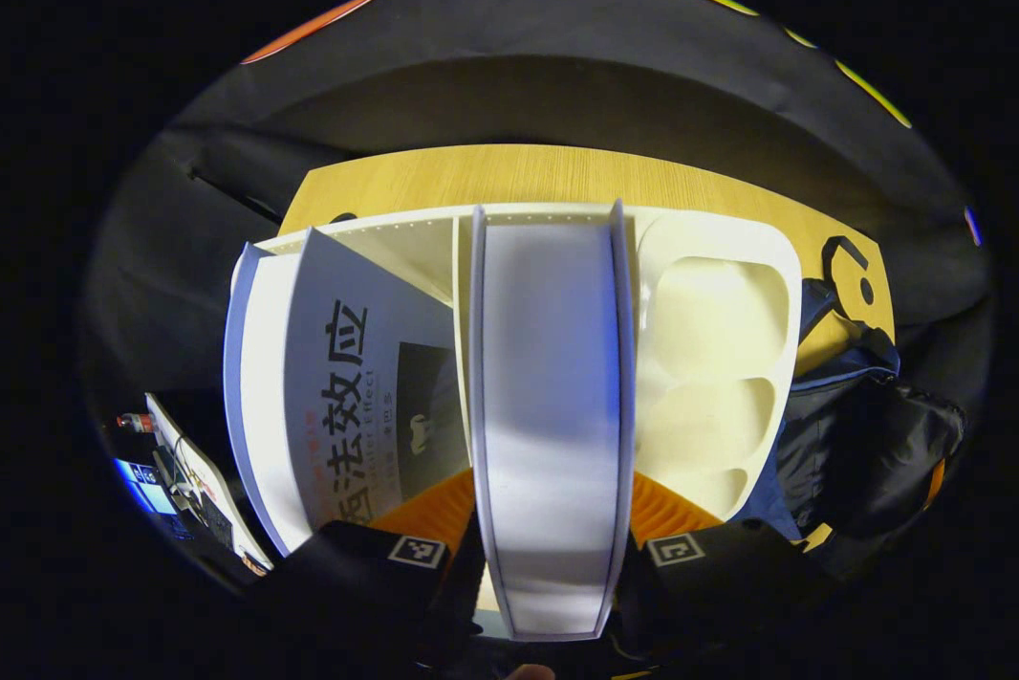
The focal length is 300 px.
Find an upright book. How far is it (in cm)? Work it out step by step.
Pixel: (551, 412)
Endpoints: (470, 422), (634, 422)
Apparent size = 634 - 470 = 164 px
Real size ≈ 4.7 cm
Depth = focal length * real size / apparent size = 300 * 4.7 / 164 = 8.6 cm
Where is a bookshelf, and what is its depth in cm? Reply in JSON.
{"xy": [714, 318], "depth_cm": 12.2}
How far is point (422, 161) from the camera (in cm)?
30.2
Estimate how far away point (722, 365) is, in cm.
12.0
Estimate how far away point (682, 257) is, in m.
0.11
